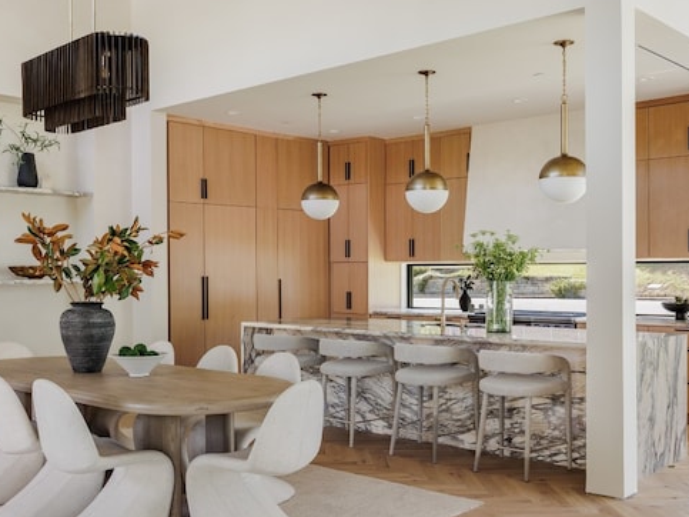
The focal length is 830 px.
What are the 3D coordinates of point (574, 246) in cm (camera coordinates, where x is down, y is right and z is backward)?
(-11, 206, -752)

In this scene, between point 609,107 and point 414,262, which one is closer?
point 609,107

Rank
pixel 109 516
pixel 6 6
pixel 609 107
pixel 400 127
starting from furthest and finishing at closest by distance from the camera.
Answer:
pixel 400 127 > pixel 6 6 > pixel 609 107 > pixel 109 516

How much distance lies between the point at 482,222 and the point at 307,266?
193cm

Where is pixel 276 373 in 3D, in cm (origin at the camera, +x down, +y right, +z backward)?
(61, -37, -442)

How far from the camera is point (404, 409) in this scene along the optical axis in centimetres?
589

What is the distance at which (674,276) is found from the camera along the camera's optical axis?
732 centimetres

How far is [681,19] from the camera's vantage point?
505 cm

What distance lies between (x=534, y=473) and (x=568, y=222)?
3.21 metres

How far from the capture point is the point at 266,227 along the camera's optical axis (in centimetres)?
840

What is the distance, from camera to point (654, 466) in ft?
16.3

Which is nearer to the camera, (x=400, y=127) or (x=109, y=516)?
(x=109, y=516)

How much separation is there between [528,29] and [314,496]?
2911mm

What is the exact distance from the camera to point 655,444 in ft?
16.2

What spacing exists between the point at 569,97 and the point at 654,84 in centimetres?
69

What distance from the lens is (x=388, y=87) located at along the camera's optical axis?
21.0ft

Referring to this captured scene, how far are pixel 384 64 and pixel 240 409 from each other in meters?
3.02

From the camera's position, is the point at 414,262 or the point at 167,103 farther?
the point at 414,262

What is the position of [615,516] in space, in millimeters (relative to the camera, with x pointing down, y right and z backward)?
(1279, 1346, -4138)

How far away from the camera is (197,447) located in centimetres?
426

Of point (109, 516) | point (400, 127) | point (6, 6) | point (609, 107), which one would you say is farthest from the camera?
point (400, 127)

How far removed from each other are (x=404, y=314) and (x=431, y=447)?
2720 mm

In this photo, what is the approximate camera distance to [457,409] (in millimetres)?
5574
